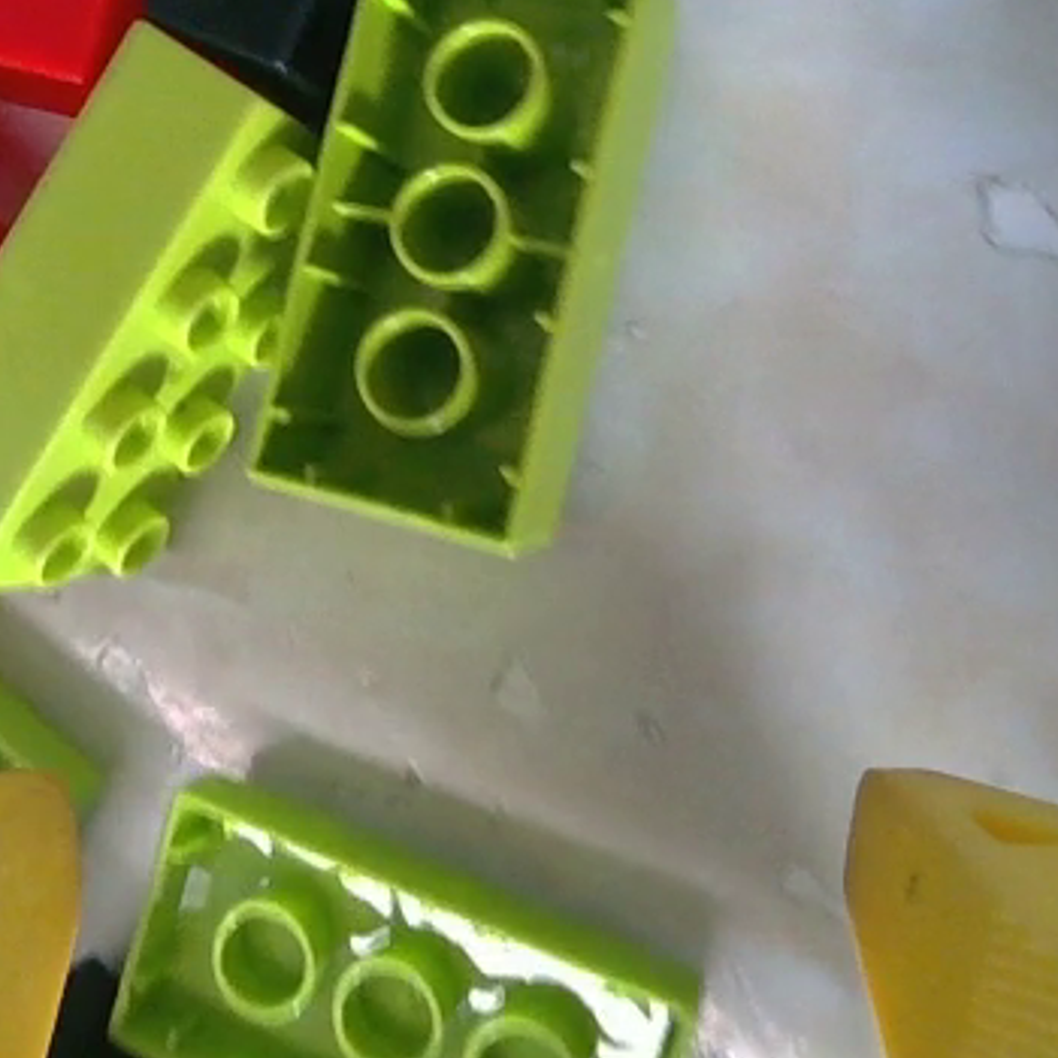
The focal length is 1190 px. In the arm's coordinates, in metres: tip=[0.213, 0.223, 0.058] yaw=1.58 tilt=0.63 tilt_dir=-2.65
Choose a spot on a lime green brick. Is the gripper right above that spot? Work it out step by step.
Lime green brick: at (506, 64)
Spot straight below the gripper: (596, 723)
Offset right in the picture: about -0.004 m
Offset up in the picture: about 0.074 m
Picture right, in the arm's axes = (cos(yaw), sin(yaw)) = (cos(1.58), sin(1.58)) = (-0.009, 1.000)
Picture up, in the arm's axes = (-sin(yaw), cos(yaw)) = (-1.000, -0.009)
Move = offset right * picture right + offset up * picture up = -0.004 * (-0.009, 1.000) + 0.074 * (-1.000, -0.009) = (-0.074, -0.005) m
Target = tip + move = (0.213, 0.223) + (-0.074, -0.005) = (0.139, 0.218) m
Distance to move = sqrt((-0.074)^2 + (-0.005)^2) = 0.074 m
Lined up (within 0.02 m)? 0.074 >= 0.02, so no
